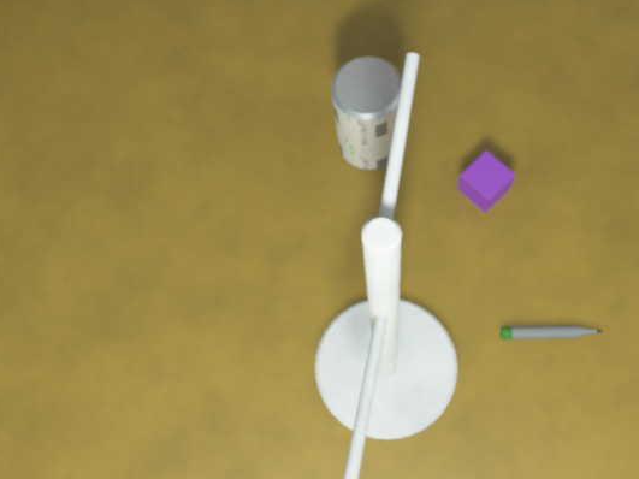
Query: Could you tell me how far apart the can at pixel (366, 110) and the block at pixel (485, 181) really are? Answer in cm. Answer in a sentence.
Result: The real-world distance between the can at pixel (366, 110) and the block at pixel (485, 181) is approximately 14.5 cm.
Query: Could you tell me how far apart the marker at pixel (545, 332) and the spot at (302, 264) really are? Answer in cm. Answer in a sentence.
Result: The real-world distance between the marker at pixel (545, 332) and the spot at (302, 264) is approximately 24.2 cm.
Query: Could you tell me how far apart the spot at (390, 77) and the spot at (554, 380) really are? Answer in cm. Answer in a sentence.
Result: The real-world distance between the spot at (390, 77) and the spot at (554, 380) is approximately 31.9 cm.
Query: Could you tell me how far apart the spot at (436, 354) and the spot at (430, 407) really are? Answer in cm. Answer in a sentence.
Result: The real-world distance between the spot at (436, 354) and the spot at (430, 407) is approximately 4.9 cm.
